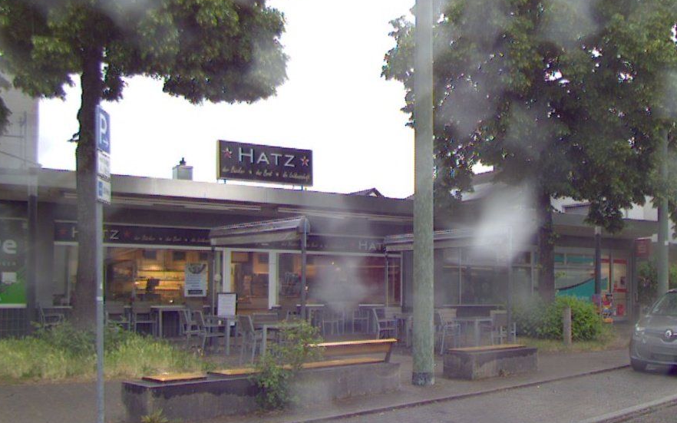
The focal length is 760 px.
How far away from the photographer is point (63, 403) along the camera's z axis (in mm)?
9187

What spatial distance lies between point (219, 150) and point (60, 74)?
8603 millimetres

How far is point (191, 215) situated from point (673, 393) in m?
13.8

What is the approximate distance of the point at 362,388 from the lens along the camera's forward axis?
10.2 meters

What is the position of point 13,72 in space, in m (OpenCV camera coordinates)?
(-5.14, -2.10, 12.48)

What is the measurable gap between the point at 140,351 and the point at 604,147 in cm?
1178

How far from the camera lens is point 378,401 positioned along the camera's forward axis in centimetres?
947

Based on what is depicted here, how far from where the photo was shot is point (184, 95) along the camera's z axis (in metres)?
16.7

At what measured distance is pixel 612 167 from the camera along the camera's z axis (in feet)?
64.6

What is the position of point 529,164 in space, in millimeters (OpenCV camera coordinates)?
(4994, -1170, 19612)

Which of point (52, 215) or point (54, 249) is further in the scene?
point (54, 249)

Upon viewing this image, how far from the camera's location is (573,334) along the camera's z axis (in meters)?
18.7

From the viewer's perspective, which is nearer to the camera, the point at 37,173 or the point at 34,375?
the point at 34,375

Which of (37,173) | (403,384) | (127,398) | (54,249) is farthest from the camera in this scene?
(54,249)

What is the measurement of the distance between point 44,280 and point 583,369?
13.0 meters

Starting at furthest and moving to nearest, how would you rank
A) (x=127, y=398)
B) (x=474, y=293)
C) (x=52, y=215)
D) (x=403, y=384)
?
1. (x=474, y=293)
2. (x=52, y=215)
3. (x=403, y=384)
4. (x=127, y=398)

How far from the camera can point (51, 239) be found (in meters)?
19.2

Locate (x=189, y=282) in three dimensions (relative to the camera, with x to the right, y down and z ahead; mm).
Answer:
(-4056, 1896, 20938)

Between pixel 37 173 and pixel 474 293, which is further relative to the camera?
pixel 474 293

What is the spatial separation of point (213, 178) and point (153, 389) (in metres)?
12.1

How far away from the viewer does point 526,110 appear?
19.5 metres

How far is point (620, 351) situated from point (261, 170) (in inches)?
411

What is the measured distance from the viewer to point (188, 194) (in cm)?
1973
